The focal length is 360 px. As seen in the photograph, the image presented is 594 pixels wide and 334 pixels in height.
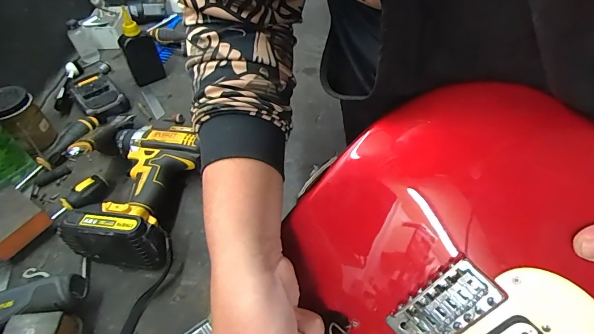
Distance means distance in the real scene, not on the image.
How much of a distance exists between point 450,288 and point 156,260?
1.078ft

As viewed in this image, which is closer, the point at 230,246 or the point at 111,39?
the point at 230,246

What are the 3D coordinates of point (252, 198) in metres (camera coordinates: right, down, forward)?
(-0.034, 0.024, 0.272)

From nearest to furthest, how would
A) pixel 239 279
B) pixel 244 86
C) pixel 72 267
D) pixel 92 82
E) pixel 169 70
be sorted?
1. pixel 239 279
2. pixel 244 86
3. pixel 72 267
4. pixel 92 82
5. pixel 169 70

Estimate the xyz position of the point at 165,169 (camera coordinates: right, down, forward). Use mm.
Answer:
(-183, 3, 495)

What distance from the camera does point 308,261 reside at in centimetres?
30.9

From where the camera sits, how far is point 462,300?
0.851ft

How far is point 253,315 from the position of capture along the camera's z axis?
9.37 inches

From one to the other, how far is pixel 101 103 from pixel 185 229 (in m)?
0.321

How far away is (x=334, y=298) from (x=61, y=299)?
11.39 inches

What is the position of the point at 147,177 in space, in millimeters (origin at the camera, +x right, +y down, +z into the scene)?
(-202, 14, 479)

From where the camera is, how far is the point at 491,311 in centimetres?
25.6

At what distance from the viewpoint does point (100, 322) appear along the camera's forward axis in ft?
1.332

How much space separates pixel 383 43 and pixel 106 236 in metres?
0.352

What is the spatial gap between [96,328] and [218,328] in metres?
0.243

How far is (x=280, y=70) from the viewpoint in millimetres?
329

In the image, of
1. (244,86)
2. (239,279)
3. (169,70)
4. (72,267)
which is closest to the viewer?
(239,279)

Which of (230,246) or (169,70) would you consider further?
(169,70)

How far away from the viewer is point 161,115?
64.0 cm

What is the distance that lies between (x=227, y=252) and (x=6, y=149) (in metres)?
0.453

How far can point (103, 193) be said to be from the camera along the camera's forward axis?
520 mm

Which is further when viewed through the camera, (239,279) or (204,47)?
(204,47)

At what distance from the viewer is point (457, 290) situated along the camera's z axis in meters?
0.258
